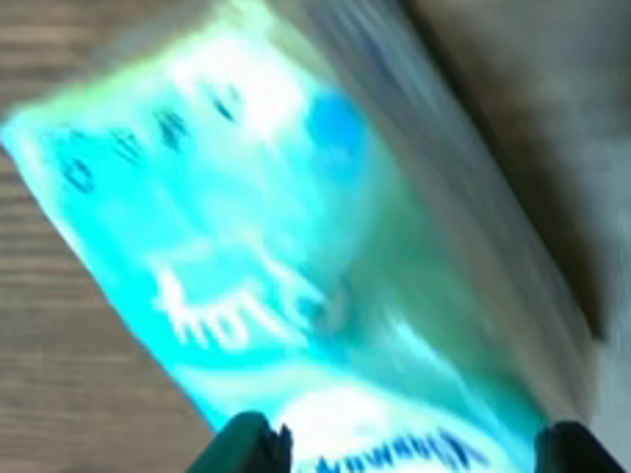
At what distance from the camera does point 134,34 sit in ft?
0.430

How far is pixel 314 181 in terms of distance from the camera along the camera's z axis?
0.099 m

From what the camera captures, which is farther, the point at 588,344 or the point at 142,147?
the point at 588,344

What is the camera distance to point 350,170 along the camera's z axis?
9.9 centimetres

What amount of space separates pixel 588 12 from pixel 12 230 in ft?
0.364

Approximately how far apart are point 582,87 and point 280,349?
49mm

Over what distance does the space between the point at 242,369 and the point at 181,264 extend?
0.015 metres

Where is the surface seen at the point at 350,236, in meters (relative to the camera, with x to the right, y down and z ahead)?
(0.004, 0.000, 0.101)

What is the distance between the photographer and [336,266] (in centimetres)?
10.2

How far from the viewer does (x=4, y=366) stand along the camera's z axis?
7.64 inches

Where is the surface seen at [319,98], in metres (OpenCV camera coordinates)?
(0.001, -0.015, 0.096)

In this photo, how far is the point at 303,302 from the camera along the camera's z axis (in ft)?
0.342

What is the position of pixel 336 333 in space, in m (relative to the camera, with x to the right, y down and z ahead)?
(0.003, 0.011, 0.105)

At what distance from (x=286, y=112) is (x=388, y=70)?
1.6 cm

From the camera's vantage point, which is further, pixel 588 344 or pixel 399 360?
pixel 588 344

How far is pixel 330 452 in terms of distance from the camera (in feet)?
0.372

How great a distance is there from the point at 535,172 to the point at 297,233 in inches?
1.42

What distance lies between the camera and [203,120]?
9.9 cm

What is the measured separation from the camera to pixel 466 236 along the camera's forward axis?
0.359 ft

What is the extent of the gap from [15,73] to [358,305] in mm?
74
